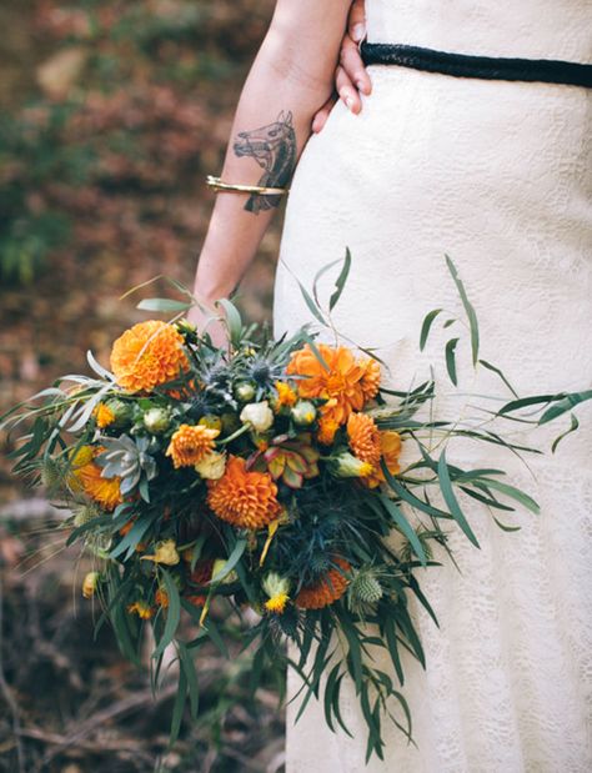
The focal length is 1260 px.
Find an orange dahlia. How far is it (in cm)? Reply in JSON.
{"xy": [334, 379], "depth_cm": 96.6}
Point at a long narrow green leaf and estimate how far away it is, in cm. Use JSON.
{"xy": [467, 309], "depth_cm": 95.4}
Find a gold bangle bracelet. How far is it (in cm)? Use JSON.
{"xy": [244, 187], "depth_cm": 111.5}
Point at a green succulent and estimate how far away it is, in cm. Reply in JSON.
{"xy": [128, 461], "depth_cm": 94.4}
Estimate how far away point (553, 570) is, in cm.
100.9
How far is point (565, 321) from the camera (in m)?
1.001
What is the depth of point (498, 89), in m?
0.976
